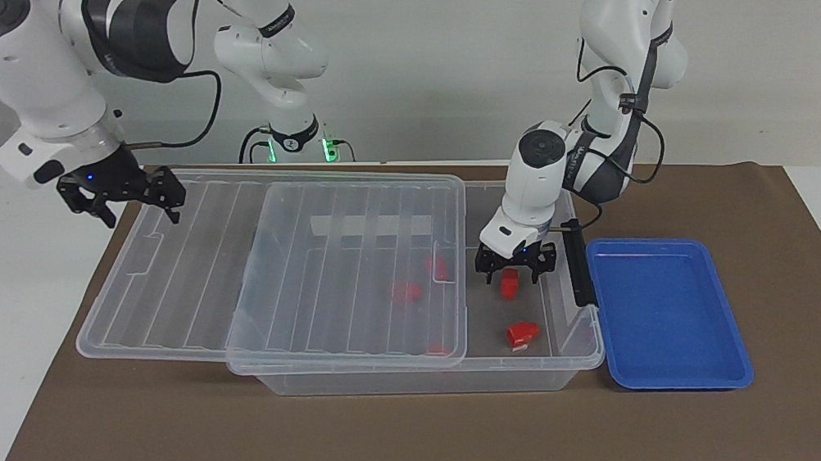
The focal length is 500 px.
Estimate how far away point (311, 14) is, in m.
1.552
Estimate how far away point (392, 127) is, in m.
1.928
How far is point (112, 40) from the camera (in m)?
0.551
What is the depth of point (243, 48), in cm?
108.3
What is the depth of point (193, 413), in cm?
87.9
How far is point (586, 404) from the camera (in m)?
0.903
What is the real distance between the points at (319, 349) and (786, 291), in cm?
95.1
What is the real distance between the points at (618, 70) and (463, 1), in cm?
94.2
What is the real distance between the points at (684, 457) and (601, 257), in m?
0.415
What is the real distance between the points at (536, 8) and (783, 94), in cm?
102.5
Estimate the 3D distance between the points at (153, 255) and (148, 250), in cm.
2.1
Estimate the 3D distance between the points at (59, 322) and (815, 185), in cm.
170.8
